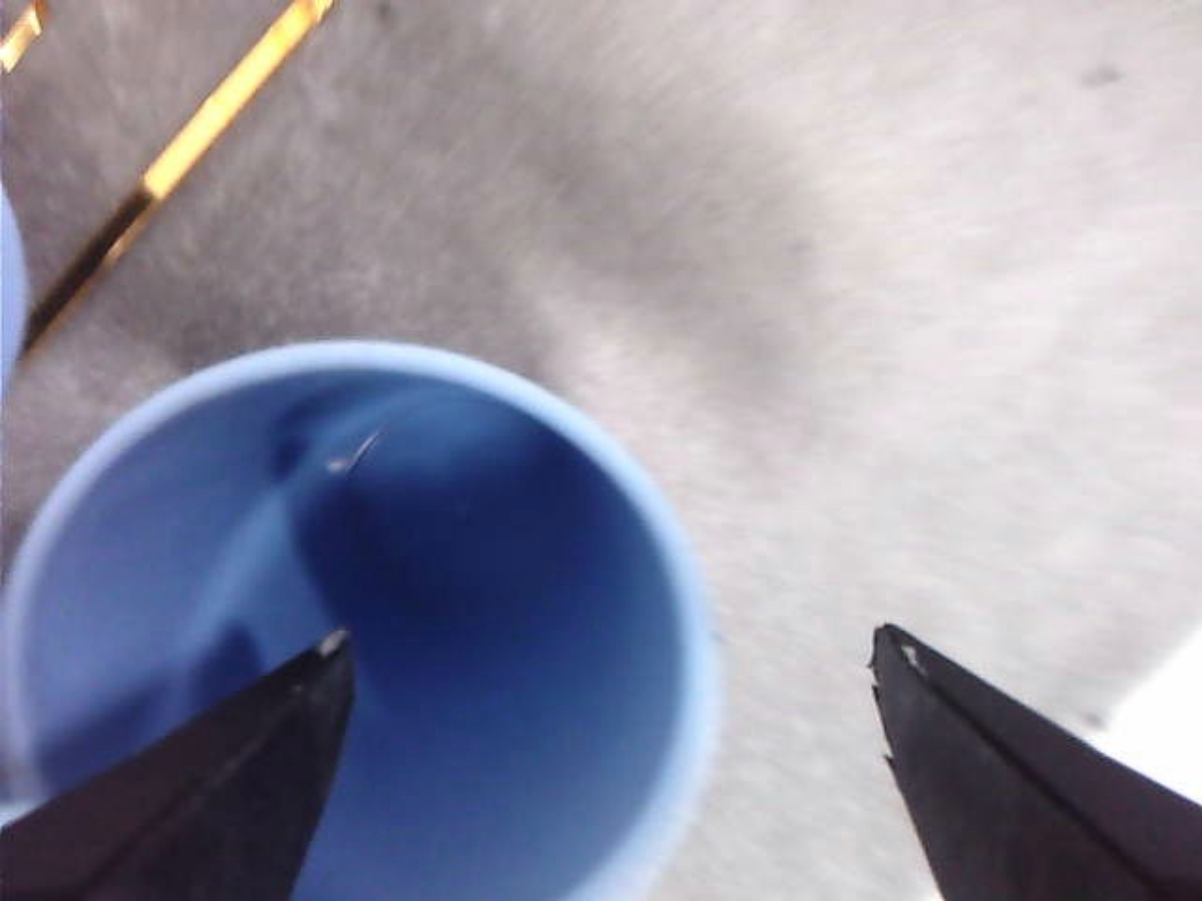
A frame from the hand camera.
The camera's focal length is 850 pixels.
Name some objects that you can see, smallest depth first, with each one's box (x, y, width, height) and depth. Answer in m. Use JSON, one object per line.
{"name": "gold metal stick", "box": [24, 0, 312, 353], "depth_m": 0.190}
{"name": "blue cup", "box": [0, 342, 717, 559], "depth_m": 0.194}

